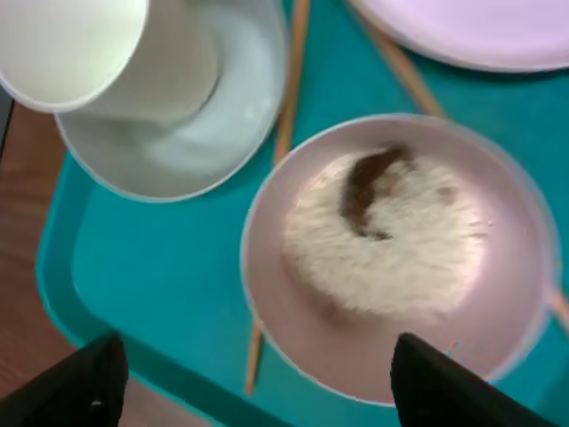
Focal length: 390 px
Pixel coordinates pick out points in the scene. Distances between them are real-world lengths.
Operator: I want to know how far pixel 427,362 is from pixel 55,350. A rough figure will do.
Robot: 272 mm
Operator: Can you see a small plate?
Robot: Yes
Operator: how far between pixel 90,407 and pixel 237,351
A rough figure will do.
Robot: 163 mm
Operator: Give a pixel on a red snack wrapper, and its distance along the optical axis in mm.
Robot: Can't see any red snack wrapper
